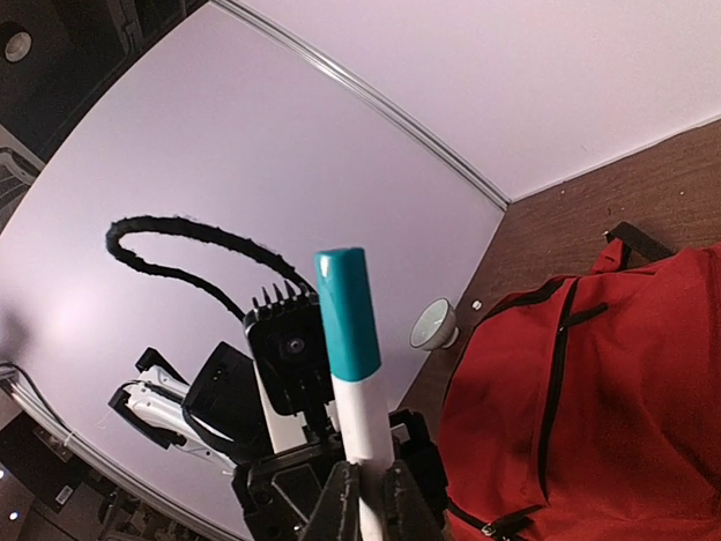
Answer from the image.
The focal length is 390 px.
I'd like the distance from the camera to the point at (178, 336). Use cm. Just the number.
70.6
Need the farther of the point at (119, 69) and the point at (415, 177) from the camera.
point at (119, 69)
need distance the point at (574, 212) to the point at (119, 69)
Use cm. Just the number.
301.3
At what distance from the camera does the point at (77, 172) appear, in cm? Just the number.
67.0
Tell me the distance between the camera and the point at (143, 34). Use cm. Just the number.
226.7
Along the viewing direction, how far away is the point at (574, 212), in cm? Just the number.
62.2
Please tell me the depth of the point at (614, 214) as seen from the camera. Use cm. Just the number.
51.6
